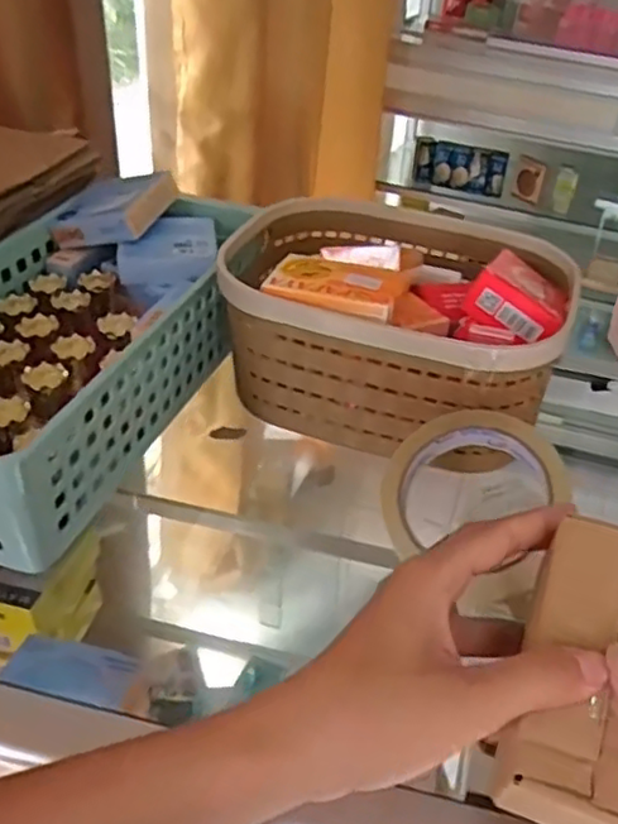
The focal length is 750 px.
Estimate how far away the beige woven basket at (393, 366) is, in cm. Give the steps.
Edge pixels: (217, 288), (580, 288)
Physical size ≈ 23.9 cm
Size in the image = 580 - 217 = 363 px
Depth = focal length × physical size / size in the image = 750 × 23.9 / 363 = 49.4 cm
